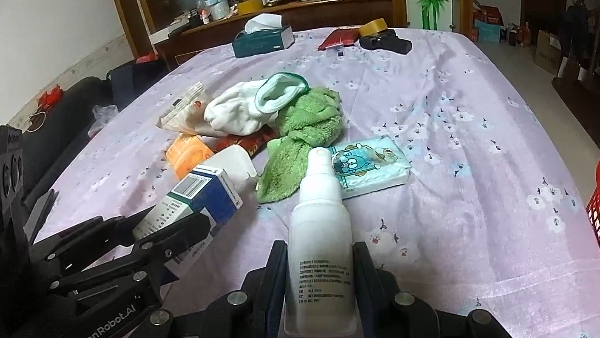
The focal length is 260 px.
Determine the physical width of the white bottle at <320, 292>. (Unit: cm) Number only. 2.7
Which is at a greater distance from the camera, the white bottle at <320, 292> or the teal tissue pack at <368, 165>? teal tissue pack
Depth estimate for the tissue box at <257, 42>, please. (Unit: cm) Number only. 58.0
